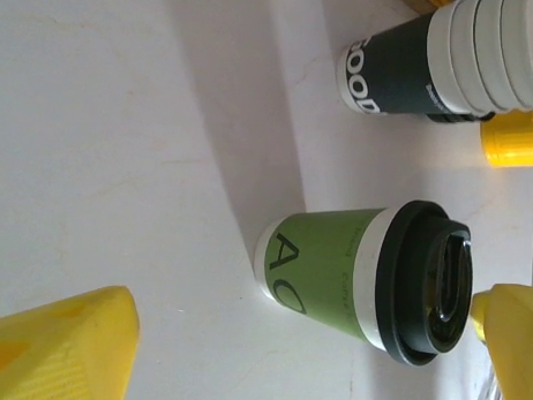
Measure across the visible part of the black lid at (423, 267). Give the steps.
Physical size ≈ 8.5 cm
Edges: (423, 202), (423, 364)
Size in pixels = 364 - 202 = 162 px
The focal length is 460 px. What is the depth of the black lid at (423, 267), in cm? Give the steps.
Distance = focal length * physical size / size in pixels = 460 * 8.5 / 162 = 24.1 cm
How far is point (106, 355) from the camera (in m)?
0.082
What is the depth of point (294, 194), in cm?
34.1
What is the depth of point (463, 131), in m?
0.555
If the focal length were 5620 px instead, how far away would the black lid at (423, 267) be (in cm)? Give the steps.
Distance = focal length * physical size / size in pixels = 5620 * 8.5 / 162 = 294.9 cm
